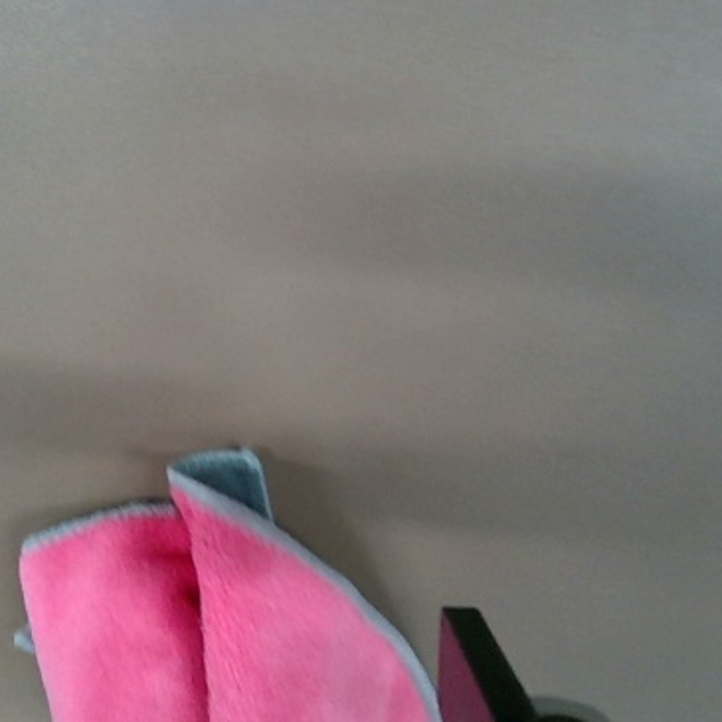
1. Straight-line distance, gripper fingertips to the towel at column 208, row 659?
about 8.1 cm
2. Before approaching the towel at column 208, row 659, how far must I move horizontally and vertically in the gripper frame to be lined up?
0.8 cm left, 4.5 cm down
